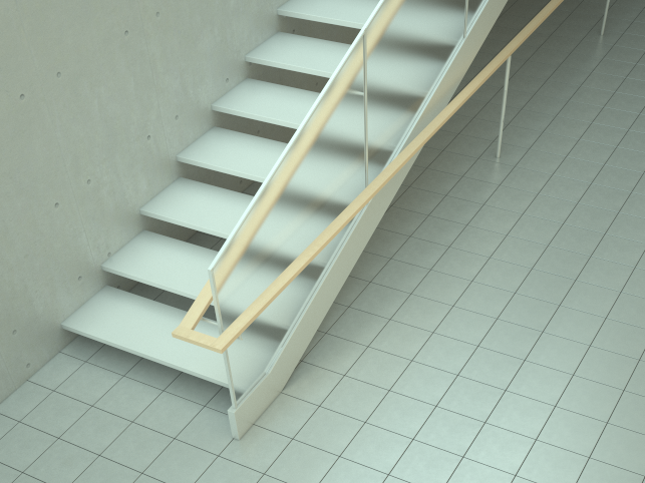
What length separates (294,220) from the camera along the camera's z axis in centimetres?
513

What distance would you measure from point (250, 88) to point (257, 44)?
0.39 m

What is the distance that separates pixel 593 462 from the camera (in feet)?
15.6

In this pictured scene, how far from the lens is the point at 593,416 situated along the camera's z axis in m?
5.06

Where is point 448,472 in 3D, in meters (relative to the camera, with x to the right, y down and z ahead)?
(0.72, 1.27, 4.73)

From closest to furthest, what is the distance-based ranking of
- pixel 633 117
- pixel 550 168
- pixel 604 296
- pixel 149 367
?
1. pixel 149 367
2. pixel 604 296
3. pixel 550 168
4. pixel 633 117

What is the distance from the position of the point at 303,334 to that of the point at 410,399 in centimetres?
80

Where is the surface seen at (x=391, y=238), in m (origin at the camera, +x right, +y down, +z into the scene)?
(0.52, -0.01, 6.79)

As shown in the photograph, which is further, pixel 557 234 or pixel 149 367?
pixel 557 234

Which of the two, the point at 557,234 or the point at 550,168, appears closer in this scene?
the point at 557,234

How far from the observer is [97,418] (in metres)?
5.28

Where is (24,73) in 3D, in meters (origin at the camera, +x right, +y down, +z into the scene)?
(-1.65, -0.87, 5.30)

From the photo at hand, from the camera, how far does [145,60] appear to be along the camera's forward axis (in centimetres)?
619

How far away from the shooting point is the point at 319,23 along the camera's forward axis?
8042mm

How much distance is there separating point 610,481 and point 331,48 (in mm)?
3998

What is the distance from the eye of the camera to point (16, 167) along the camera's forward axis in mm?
5332

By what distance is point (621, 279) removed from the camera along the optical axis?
6212 mm

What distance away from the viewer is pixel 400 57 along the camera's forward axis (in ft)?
19.3

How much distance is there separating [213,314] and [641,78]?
16.3 feet

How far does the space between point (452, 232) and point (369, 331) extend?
52.0 inches

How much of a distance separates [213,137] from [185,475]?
9.32 feet

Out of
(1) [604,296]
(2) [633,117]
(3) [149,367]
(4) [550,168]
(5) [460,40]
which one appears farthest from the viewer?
(2) [633,117]

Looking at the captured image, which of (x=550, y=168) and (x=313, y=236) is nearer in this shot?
(x=313, y=236)
